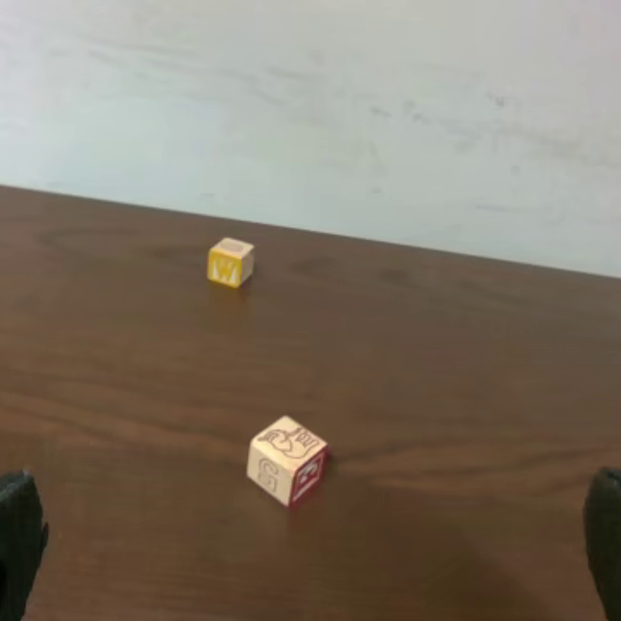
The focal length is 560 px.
Q1. With a tolerance of 4.7 centimeters, is the gripper pointed at the block seen at (288, 451)? Yes or no?
A1. No

